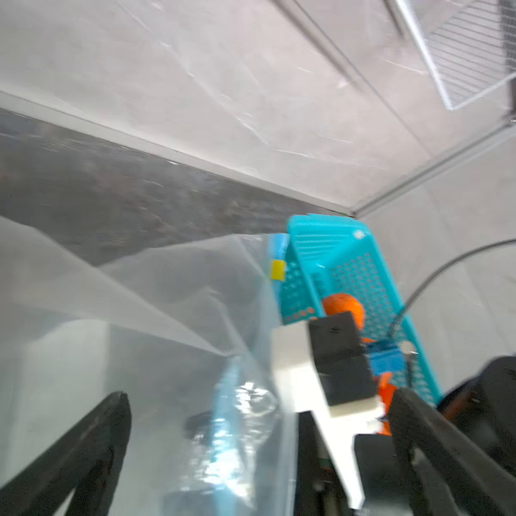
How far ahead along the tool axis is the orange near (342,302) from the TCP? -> 295 mm.
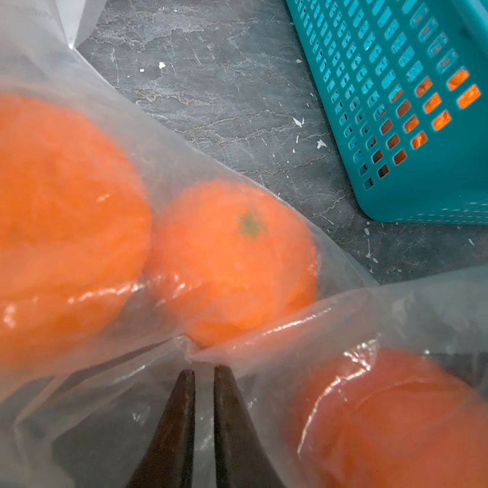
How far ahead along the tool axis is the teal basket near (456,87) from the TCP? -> 79 mm.
